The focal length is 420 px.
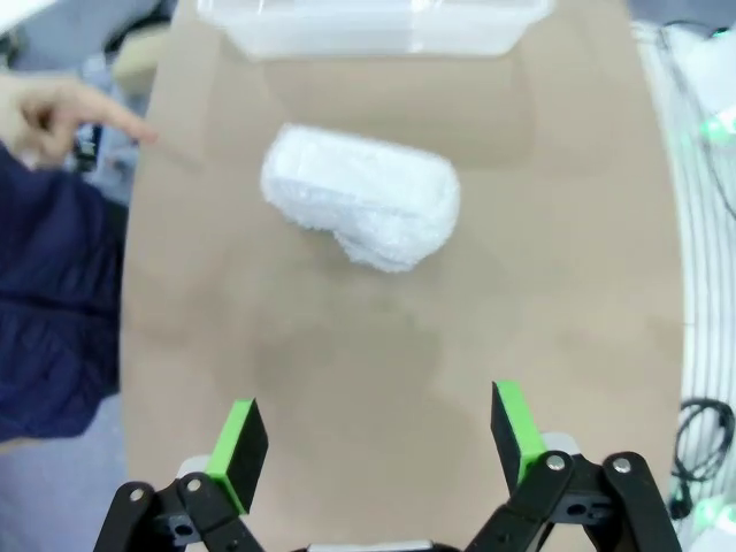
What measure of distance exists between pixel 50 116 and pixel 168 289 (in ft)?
0.684

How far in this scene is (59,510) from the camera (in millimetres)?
1277

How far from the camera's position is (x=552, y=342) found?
36.3cm

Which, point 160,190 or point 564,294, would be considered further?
point 160,190

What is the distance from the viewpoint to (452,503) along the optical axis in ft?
1.161

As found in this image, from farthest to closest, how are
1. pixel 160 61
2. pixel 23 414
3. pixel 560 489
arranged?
1. pixel 160 61
2. pixel 23 414
3. pixel 560 489

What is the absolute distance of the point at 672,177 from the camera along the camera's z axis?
372mm

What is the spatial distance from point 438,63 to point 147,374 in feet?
1.438

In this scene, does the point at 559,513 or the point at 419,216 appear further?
the point at 419,216

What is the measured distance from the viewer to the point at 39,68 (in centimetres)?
144.9

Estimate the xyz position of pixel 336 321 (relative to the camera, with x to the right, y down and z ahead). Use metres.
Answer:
(-0.031, 0.035, 0.373)

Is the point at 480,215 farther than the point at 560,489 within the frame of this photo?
Yes

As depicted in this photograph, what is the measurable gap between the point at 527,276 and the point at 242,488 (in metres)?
0.322

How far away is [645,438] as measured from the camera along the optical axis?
0.349 metres

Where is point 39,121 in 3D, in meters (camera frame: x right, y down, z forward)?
(-0.238, -0.115, 0.215)

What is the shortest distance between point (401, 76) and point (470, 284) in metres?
0.222

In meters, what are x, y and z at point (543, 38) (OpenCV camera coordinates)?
(0.196, -0.278, 0.392)

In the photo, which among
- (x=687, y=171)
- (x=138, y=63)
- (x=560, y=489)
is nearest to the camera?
(x=560, y=489)

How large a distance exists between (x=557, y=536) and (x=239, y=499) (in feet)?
1.259

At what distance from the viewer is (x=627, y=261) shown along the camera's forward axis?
1.202 ft

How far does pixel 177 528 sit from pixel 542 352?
0.344 meters

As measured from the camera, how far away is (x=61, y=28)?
57.62 inches

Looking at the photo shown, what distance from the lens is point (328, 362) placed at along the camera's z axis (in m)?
0.370
